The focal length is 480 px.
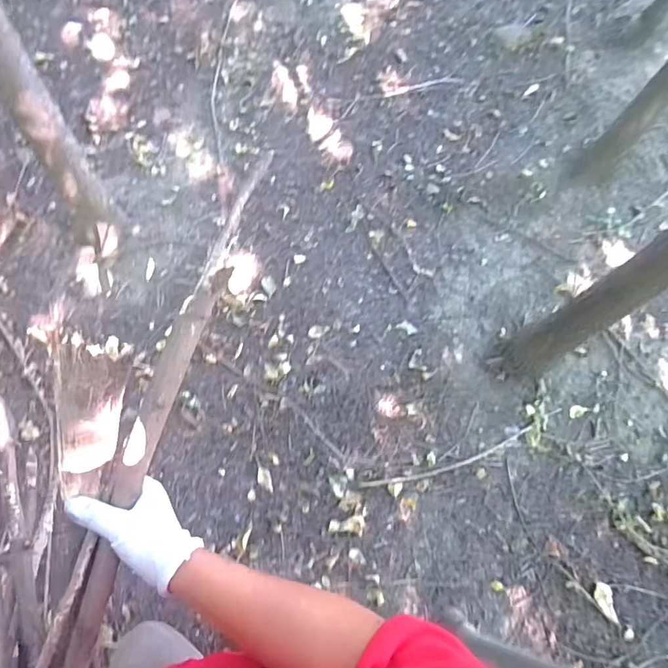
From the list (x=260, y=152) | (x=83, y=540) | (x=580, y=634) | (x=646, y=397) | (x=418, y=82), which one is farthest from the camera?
(x=418, y=82)

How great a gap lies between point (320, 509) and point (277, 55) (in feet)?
6.229

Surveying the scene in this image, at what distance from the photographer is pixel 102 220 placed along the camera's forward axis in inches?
62.61

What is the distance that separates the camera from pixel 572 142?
2.209m

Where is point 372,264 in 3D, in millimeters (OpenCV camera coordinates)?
(123, -229, 1794)

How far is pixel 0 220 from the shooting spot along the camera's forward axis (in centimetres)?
163.7

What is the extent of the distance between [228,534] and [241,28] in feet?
6.920

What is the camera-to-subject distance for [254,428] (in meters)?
1.434

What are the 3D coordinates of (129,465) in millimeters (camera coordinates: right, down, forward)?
(-187, 120, 403)

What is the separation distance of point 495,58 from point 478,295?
1.286m

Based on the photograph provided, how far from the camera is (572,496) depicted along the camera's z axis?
1468 mm

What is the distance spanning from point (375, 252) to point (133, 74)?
1.264 meters

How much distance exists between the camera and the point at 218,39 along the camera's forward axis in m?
2.208

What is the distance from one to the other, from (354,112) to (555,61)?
101.2 centimetres

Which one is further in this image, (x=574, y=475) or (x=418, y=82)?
(x=418, y=82)

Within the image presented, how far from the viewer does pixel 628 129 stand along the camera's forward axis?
6.226 feet

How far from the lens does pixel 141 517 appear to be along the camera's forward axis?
404 millimetres

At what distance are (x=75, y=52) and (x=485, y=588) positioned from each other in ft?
8.348

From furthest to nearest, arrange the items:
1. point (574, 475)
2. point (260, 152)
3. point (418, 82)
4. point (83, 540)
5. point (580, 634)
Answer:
point (418, 82), point (260, 152), point (574, 475), point (580, 634), point (83, 540)

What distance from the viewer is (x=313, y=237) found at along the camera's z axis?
5.904 feet

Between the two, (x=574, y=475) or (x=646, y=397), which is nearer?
(x=574, y=475)

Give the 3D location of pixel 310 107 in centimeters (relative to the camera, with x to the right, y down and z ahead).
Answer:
(-11.5, -89.8, 212.3)

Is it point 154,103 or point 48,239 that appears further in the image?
point 154,103
